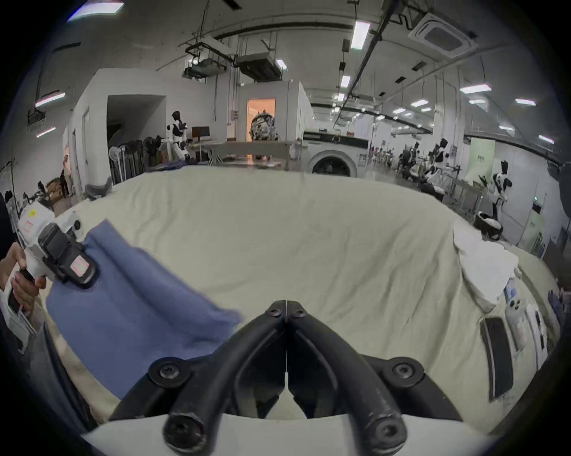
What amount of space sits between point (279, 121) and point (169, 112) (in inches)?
152.71

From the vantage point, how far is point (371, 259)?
0.954 feet

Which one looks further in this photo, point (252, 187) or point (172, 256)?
point (252, 187)

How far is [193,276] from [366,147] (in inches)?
60.95

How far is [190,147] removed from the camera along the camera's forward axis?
4.143 ft

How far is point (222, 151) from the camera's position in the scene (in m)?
1.394

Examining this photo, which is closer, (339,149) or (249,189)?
(249,189)

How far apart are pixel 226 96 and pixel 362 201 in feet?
21.975

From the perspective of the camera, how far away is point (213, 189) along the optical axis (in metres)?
0.585

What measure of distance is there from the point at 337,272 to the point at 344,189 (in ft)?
1.590

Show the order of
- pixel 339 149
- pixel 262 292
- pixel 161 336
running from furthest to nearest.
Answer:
1. pixel 339 149
2. pixel 262 292
3. pixel 161 336

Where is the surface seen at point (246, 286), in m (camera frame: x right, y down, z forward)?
(-0.058, 0.086, 0.236)

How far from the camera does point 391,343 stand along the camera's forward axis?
15.3cm

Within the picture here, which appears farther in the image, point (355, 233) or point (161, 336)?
point (355, 233)

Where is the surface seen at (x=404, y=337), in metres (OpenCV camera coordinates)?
(0.157, 0.145, 0.156)

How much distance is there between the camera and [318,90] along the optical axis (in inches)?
230.66

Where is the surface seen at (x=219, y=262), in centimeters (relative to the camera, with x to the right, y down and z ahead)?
(-11.4, 6.0, 27.2)

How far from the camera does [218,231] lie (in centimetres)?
35.3

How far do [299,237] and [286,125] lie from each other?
6.506 meters

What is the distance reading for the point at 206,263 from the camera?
0.268 m

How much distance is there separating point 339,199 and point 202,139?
19.614 ft

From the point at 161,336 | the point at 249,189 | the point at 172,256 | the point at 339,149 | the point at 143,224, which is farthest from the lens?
the point at 339,149

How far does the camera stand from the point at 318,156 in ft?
4.591
